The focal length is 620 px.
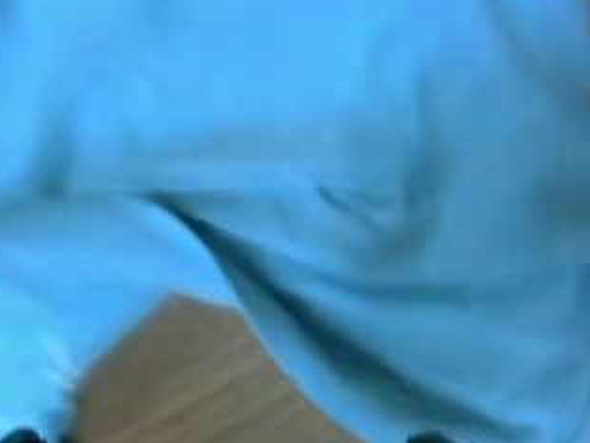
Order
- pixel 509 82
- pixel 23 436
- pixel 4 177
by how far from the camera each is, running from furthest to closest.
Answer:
pixel 4 177
pixel 509 82
pixel 23 436

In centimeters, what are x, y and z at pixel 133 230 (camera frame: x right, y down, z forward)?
(-6.4, 0.3, 23.6)

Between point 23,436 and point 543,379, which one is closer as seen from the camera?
point 23,436

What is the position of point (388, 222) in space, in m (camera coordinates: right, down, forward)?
(0.031, 0.000, 0.214)

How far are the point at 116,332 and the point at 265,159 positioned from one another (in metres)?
0.098

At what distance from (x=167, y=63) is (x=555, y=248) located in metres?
0.144

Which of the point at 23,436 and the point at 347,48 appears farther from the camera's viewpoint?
the point at 347,48

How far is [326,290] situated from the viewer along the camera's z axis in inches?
8.83

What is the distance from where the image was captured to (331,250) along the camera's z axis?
22.0cm

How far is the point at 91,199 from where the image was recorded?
238 mm

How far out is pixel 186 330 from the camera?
0.241m

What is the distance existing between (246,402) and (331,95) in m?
0.123

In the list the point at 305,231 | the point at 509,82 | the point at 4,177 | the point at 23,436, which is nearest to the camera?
the point at 23,436

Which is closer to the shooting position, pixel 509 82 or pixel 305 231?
pixel 509 82

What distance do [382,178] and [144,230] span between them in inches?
3.65

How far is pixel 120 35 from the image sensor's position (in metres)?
0.220

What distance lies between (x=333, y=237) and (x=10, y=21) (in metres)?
0.149

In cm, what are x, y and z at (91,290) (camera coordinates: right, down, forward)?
(-8.5, 2.9, 24.7)

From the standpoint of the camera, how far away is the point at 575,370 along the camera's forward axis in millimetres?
212

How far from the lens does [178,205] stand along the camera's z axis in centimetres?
23.0

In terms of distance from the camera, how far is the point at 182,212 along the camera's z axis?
0.755 feet

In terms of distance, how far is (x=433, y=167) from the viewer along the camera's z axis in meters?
0.206

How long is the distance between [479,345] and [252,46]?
128mm
